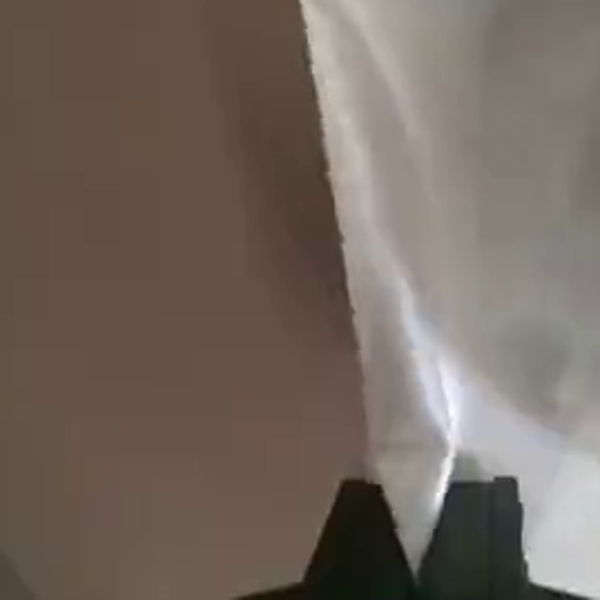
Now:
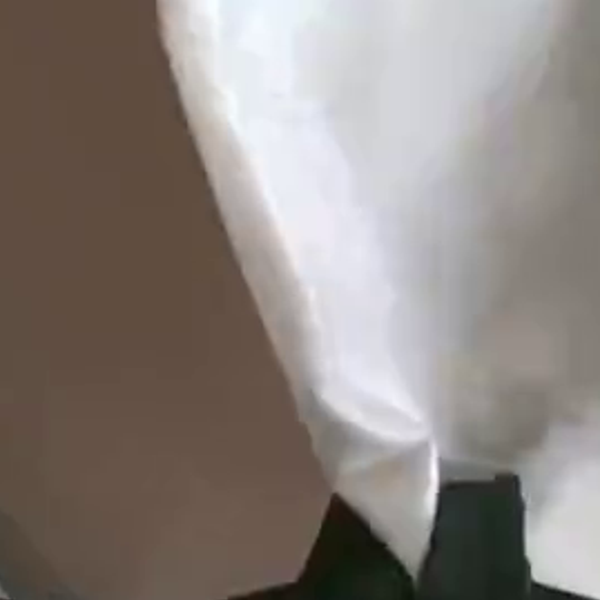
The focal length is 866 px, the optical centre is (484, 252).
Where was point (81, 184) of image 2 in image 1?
[138, 269]
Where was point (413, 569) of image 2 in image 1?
moved
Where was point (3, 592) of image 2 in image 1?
out of view
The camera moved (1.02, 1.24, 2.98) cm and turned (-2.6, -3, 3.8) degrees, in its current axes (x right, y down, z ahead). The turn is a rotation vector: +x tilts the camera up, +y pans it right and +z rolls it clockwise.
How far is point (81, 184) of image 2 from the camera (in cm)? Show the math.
In image 1: (138, 269)
Lens distortion: small
Without the rotation = (138, 269) rotated by (2.6, 3, -3.8) degrees = (190, 251)
Shift in x = 190 - 81 = 109 px
Pixels from centre = 190 - 484 = -294 px
Depth = (focal length * move right - pixels from centre * move ahead) / shift = (866 * 1.02 - (-294) * 2.98) / 109 = (883.32 - (-876.12)) / 109 = 1759.44 / 109 = 16.1 cm
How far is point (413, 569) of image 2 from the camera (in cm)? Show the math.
In image 1: it moved, so can't triangulate
Depth: about 11.8 cm
